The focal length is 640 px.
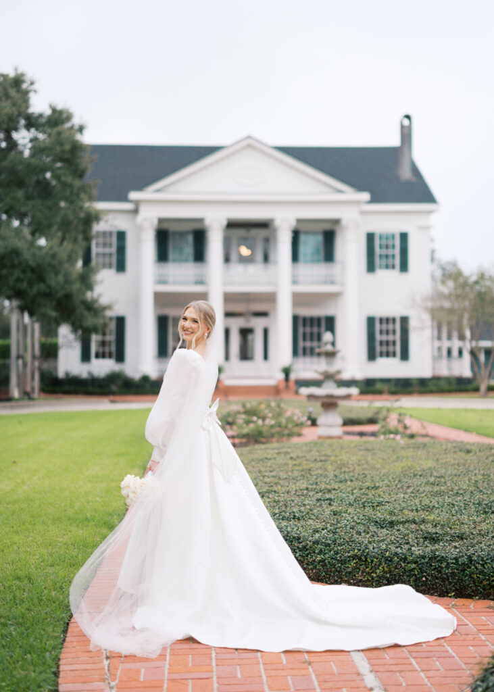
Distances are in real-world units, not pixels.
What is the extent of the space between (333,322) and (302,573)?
21303mm

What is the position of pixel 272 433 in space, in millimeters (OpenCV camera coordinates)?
(449, 1529, 11125)

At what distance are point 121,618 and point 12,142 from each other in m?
18.8

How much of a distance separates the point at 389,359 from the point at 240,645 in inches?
866

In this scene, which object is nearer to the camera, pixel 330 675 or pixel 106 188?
pixel 330 675

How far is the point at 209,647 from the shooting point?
3158 mm

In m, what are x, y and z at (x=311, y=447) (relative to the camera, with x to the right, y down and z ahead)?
(0.92, 1.44, 9.05)

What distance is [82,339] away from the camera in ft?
74.7

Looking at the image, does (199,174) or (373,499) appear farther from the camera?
(199,174)

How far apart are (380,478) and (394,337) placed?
18802 mm

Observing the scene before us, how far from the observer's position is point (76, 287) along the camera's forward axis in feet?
59.4

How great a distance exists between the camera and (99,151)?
2717 centimetres

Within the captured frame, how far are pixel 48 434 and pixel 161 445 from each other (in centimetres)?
866

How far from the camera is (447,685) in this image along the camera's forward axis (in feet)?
9.12

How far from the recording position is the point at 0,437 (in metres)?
11.1

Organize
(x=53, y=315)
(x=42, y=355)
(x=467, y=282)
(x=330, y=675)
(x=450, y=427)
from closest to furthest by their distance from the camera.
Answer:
(x=330, y=675) → (x=450, y=427) → (x=53, y=315) → (x=467, y=282) → (x=42, y=355)

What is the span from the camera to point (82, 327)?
1964 cm

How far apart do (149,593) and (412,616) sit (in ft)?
4.62

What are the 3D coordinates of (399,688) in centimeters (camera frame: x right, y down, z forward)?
(66, 149, 276)

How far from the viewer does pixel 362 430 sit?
41.9 feet

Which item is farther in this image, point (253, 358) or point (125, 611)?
point (253, 358)

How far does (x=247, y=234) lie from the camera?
24.8 meters

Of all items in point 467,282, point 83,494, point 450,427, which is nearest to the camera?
point 83,494
